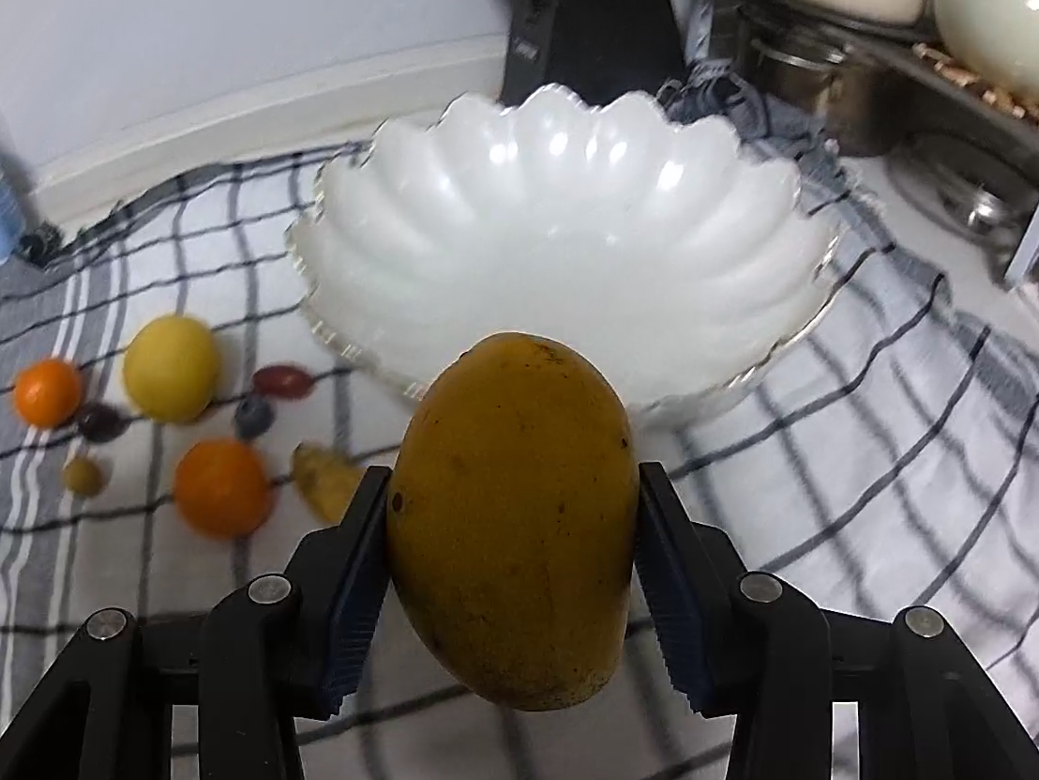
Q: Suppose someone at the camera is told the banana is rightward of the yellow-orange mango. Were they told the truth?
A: no
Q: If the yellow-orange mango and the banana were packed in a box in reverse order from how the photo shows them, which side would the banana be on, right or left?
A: right
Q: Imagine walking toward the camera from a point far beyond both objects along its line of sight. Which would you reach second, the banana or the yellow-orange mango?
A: the yellow-orange mango
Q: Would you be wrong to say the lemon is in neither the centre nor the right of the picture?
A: no
